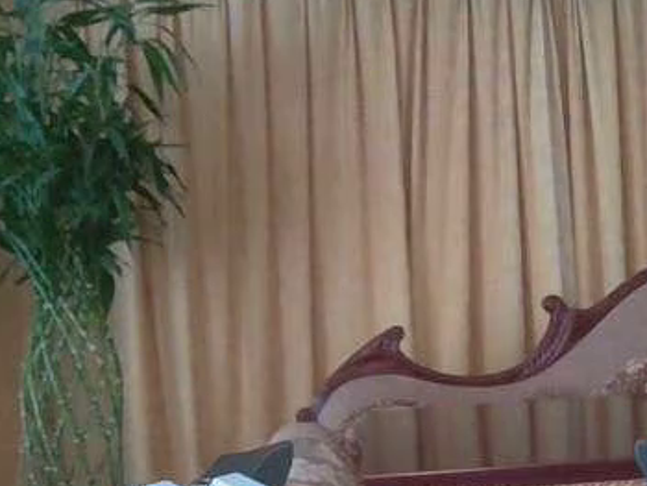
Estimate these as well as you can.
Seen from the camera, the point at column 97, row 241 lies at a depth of 2.40 metres.
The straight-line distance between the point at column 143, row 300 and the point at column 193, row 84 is 0.90 metres.
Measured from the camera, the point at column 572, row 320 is 2.43 metres away.
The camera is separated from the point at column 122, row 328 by 3.03 metres.
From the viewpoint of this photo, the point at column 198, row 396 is 3.01 metres away.
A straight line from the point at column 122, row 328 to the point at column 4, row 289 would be 0.50 metres long.
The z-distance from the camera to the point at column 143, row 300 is 3.06 metres.
